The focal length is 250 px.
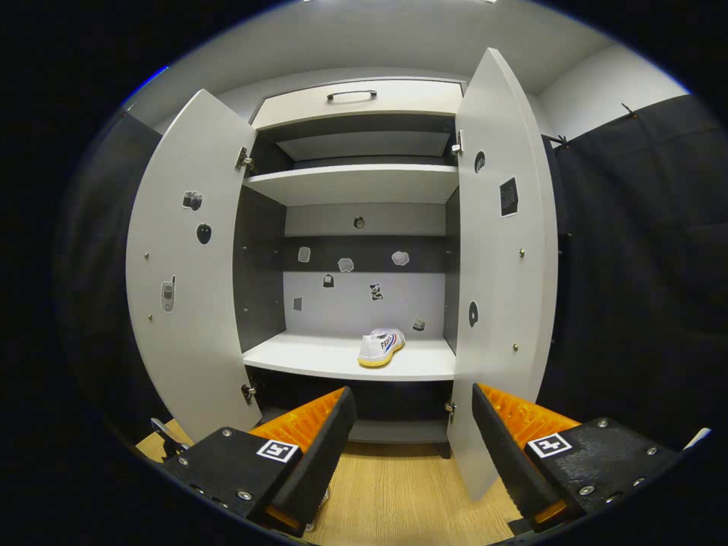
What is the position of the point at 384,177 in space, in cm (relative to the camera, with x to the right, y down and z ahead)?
(3.7, -24.2, 49.7)

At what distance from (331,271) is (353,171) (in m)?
0.376

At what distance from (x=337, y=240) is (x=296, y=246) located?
137 millimetres

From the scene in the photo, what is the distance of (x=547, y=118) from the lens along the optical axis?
30.07 inches

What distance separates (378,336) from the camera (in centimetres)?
57.3

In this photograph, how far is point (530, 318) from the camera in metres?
0.154

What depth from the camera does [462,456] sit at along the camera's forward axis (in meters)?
0.282

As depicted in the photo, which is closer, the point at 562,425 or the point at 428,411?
the point at 562,425

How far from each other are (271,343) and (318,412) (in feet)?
1.877

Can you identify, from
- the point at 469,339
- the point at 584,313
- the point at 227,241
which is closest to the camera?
the point at 469,339

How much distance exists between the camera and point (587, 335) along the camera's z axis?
57.2cm

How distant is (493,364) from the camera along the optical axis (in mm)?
223

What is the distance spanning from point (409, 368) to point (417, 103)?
68.1 centimetres

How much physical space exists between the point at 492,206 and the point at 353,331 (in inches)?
24.18

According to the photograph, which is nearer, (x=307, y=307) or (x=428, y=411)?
(x=428, y=411)

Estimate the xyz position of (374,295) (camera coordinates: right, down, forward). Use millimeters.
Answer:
(33, 78, 731)

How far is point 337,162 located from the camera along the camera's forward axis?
713 millimetres

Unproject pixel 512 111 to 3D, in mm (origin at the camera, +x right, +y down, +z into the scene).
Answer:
(133, -185, 148)

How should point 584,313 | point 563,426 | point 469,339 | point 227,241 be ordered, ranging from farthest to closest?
1. point 584,313
2. point 227,241
3. point 469,339
4. point 563,426

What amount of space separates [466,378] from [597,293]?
0.731m

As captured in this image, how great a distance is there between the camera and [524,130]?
137 mm

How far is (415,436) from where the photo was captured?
430 millimetres

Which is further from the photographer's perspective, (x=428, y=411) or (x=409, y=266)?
(x=409, y=266)
